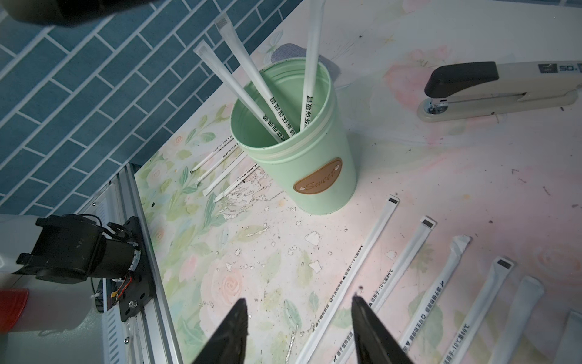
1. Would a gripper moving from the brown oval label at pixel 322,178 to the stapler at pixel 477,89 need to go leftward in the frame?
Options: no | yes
no
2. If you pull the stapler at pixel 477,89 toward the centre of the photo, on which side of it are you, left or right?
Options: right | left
left
